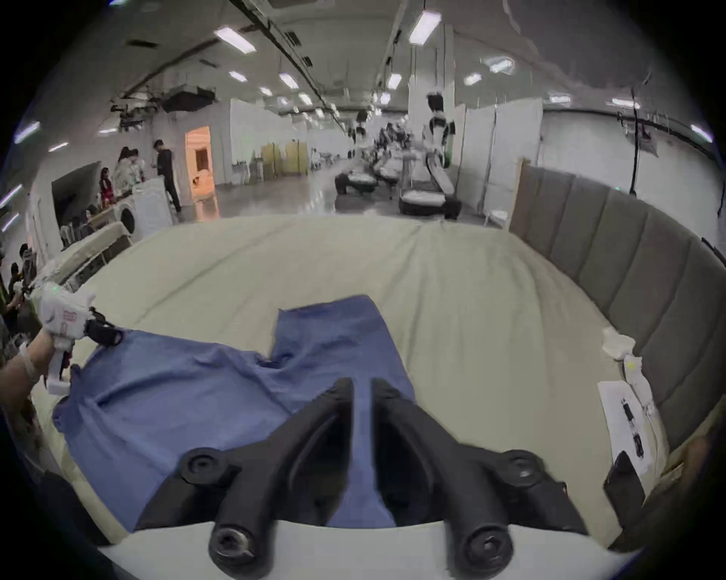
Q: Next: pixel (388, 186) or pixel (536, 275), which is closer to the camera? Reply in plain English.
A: Looks like pixel (536, 275).
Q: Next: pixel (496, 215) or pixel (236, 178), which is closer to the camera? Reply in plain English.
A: Looks like pixel (496, 215).
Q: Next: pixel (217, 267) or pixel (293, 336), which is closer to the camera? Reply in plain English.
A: Looks like pixel (293, 336).
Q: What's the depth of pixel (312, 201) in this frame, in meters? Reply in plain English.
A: 3.30 m or so.
